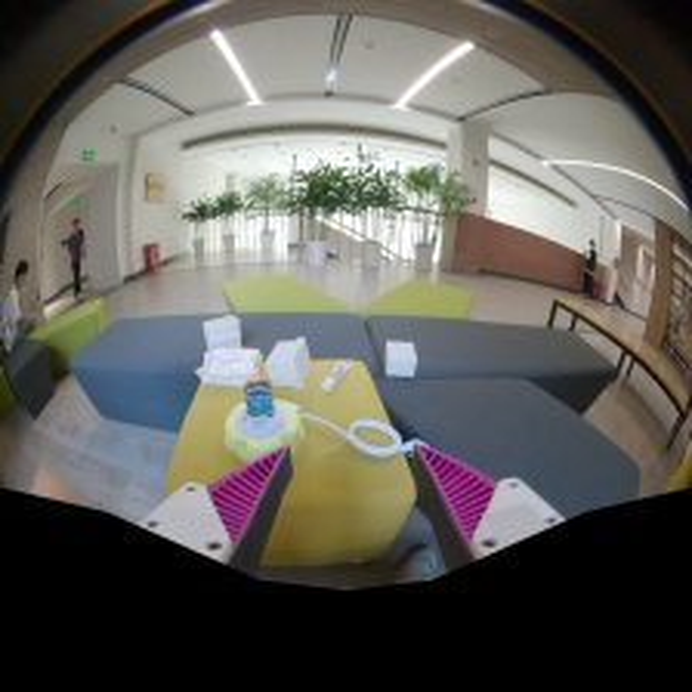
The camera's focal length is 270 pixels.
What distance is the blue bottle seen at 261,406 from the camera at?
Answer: 42.0 centimetres
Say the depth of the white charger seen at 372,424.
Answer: 48.2 centimetres
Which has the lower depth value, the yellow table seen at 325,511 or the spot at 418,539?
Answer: the yellow table seen at 325,511
